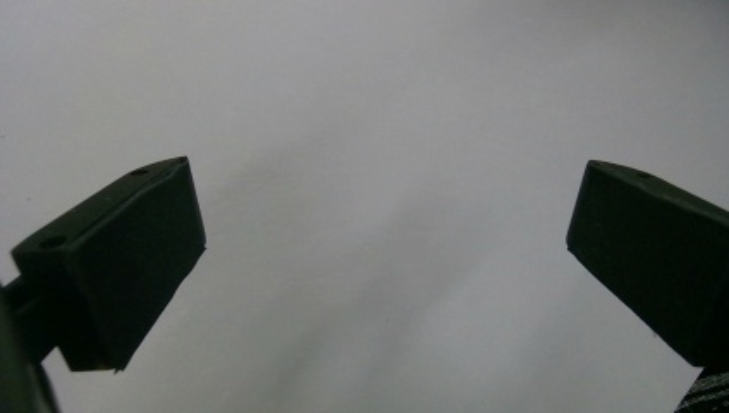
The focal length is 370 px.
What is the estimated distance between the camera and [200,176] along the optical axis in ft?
0.649

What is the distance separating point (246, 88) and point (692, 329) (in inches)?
8.98

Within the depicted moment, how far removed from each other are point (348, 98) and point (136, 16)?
16.7 centimetres

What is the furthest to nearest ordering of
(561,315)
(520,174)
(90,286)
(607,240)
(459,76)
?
(459,76) → (520,174) → (561,315) → (607,240) → (90,286)

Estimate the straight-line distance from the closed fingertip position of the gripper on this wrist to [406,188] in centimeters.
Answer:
9.0

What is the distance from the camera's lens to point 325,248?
0.180 metres

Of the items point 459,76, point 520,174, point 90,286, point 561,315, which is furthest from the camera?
point 459,76

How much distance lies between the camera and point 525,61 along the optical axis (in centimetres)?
24.2

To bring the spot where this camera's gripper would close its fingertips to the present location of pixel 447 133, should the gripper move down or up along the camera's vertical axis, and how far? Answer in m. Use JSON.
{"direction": "up", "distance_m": 0.037}

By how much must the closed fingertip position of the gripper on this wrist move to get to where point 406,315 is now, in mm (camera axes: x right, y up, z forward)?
(14, -53, 58)

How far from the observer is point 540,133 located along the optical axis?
21.4 cm

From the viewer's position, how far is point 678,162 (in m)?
0.207

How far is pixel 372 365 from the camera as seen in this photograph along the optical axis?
0.511 ft

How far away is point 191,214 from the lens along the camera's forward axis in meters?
0.085

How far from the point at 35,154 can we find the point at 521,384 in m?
0.270

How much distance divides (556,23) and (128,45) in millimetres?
292

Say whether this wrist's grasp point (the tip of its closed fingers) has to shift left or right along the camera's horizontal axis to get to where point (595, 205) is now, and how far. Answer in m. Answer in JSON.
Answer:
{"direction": "right", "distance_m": 0.047}

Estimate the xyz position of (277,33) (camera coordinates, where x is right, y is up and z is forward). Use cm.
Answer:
(-5.9, 11.7, 25.1)

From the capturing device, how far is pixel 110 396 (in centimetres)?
14.8

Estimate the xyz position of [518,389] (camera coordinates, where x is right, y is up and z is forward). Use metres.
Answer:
(0.063, -0.075, 0.152)

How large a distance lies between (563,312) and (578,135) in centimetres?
10.6

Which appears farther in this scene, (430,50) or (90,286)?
(430,50)

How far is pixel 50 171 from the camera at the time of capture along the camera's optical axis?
0.197 meters

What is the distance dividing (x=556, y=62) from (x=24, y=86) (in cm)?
33.2

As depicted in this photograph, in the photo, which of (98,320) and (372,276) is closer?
(98,320)

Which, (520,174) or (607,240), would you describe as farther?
(520,174)

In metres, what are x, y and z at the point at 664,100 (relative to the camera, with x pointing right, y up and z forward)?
(0.184, 0.065, 0.228)
